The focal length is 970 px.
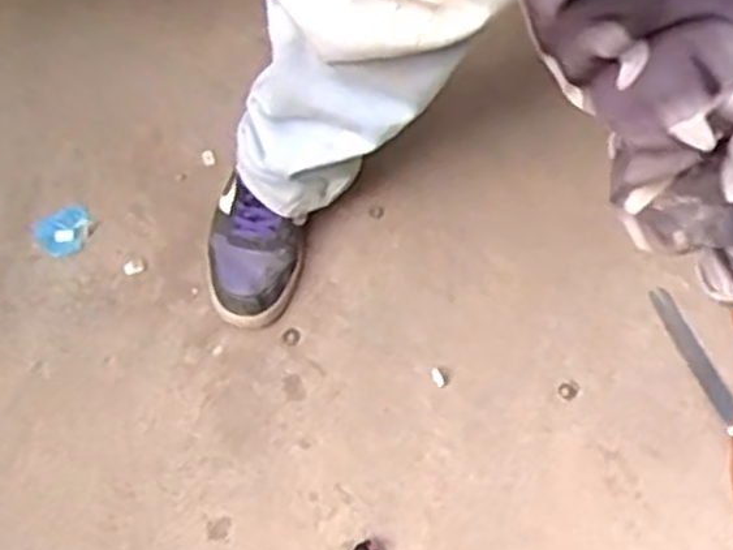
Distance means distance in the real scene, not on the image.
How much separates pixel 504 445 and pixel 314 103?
1.318 feet

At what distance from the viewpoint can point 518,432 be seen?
101.6 cm

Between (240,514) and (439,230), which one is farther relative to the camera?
(439,230)

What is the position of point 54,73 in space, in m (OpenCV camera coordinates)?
(-0.403, -0.260, 1.248)

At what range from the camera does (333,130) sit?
92.3 cm

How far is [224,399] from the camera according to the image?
3.412ft

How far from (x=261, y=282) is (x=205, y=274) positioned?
108 millimetres

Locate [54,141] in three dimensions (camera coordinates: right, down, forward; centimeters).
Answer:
(-37.9, -16.2, 117.3)

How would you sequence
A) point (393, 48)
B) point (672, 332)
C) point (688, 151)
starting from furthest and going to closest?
1. point (672, 332)
2. point (393, 48)
3. point (688, 151)

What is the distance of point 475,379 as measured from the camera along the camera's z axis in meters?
1.046

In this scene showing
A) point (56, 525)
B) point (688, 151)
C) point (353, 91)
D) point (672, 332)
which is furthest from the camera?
point (672, 332)

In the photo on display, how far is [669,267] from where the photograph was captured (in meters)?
1.103

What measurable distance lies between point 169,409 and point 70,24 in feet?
1.855

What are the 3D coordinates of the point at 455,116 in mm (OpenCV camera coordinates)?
(105, -187, 1148)

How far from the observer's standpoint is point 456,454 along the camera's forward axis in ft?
3.305

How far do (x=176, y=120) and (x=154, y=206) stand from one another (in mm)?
124

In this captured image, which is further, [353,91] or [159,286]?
[159,286]

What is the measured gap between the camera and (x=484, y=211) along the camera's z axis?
1130 millimetres

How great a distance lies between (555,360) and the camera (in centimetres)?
105.1

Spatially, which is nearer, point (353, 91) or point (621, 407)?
point (353, 91)

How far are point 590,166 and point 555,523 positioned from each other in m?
0.408

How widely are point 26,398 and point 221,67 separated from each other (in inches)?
18.86

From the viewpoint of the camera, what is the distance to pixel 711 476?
3.282ft
